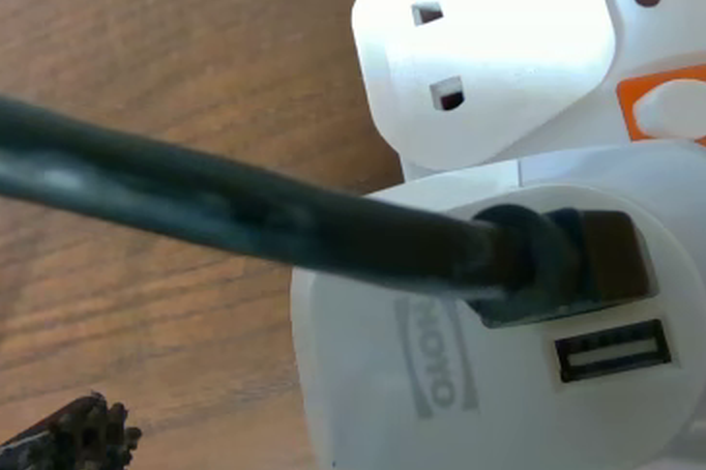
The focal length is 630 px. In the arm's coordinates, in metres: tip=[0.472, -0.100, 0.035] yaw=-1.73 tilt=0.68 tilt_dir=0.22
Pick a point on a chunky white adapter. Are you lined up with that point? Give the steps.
Chunky white adapter: at (534, 341)
Where the gripper would land if lowered straight down: (408, 432)
Offset right in the picture ≈ 0.021 m
Offset up in the picture ≈ 0.014 m
Picture right, in the arm's axes = (cos(yaw), sin(yaw)) = (cos(-1.73), sin(-1.73)) = (-0.159, -0.987)
Picture up, in the arm's axes = (-sin(yaw), cos(yaw)) = (0.987, -0.159)
Move = offset right × picture right + offset up × picture up = 0.021 × (-0.159, -0.987) + 0.014 × (0.987, -0.159) = (0.010, -0.023) m
New position = tip + move = (0.472, -0.100) + (0.010, -0.023) = (0.482, -0.123) m
Length of the move = √(0.010² + (-0.023)²) = 0.025 m
Lined up (within 0.02 m)? 0.025 ≥ 0.02, so no
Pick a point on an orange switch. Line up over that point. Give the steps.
Orange switch: at (683, 111)
Where the gripper would land if lowered straight down: (408, 432)
Offset right in the picture ≈ 0.044 m
Offset up in the picture ≈ 0.054 m
Picture right, in the arm's axes = (cos(yaw), sin(yaw)) = (cos(-1.73), sin(-1.73)) = (-0.159, -0.987)
Picture up, in the arm's axes = (-sin(yaw), cos(yaw)) = (0.987, -0.159)
Move = offset right × picture right + offset up × picture up = 0.044 × (-0.159, -0.987) + 0.054 × (0.987, -0.159) = (0.046, -0.052) m
New position = tip + move = (0.472, -0.100) + (0.046, -0.052) = (0.518, -0.152) m
Length of the move = √(0.046² + (-0.052)²) = 0.069 m
Lined up before moving (within 0.02 m)? 0.069 ≥ 0.02, so no
